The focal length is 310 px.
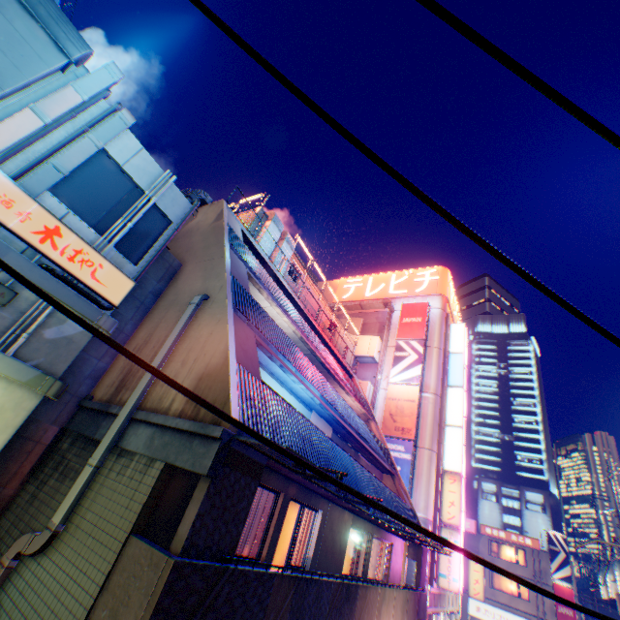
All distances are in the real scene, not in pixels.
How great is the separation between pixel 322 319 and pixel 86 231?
1739cm

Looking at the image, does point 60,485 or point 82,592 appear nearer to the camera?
point 82,592

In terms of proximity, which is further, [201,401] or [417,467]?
[417,467]

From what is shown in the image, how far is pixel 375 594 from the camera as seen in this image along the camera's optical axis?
1045cm

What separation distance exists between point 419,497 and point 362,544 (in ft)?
32.9

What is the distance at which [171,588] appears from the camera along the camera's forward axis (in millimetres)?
4438

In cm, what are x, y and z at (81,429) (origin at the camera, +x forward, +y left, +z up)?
(754, 555, -291)

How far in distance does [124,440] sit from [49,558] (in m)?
2.09

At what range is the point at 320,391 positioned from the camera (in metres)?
12.5

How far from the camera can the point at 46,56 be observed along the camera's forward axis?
5.61 metres

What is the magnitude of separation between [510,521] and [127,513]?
7580 centimetres

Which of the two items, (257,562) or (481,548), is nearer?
(257,562)

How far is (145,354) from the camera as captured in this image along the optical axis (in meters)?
8.48

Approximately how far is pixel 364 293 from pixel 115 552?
33715 millimetres

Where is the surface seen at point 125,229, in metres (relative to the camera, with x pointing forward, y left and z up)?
(6.96, 4.14, 1.82)

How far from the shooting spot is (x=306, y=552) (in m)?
9.84

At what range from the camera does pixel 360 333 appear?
1312 inches

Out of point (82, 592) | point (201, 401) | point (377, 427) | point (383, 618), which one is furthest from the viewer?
point (377, 427)

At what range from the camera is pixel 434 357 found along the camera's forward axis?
27.8 m

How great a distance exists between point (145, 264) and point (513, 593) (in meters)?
49.7

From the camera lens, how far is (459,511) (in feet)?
71.0

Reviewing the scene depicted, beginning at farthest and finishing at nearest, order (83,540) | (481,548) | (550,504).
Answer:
(550,504), (481,548), (83,540)

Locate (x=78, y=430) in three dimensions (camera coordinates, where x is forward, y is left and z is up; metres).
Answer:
(7.57, 5.65, -2.95)
